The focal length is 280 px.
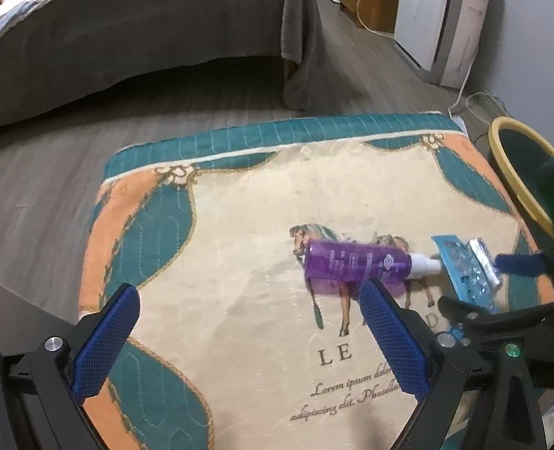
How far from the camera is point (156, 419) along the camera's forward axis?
6.13 inches

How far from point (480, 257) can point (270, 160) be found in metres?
0.244

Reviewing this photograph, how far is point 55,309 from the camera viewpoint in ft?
1.345

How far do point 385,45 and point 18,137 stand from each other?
5.786 feet

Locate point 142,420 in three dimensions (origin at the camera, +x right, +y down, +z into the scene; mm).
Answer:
(-97, 154, 153)

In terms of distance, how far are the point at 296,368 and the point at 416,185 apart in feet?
0.753

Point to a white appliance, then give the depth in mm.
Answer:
(438, 7), 632 mm

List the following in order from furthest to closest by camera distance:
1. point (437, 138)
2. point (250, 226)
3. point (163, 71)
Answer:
point (163, 71), point (437, 138), point (250, 226)

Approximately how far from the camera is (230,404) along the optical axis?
170 mm

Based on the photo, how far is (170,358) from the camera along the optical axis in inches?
7.32

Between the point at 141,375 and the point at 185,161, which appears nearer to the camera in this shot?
the point at 141,375

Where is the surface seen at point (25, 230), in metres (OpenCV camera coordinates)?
(-0.661, 0.028, 0.500)

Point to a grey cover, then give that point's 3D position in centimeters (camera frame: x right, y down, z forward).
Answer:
(125, 14), at (-39.8, -56.8, 49.6)

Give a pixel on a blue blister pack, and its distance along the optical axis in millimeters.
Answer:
(468, 270), 195 millimeters

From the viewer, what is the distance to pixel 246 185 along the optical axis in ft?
0.914

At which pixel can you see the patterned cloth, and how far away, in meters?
(241,234), 0.251 meters

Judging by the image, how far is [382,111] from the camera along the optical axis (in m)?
0.753

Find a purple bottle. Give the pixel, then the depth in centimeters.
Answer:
(358, 262), 20.8 centimeters

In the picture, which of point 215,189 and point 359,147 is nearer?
point 215,189

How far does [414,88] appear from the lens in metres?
0.855

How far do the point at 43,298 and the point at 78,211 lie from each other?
230 millimetres

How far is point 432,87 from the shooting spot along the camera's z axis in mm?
879
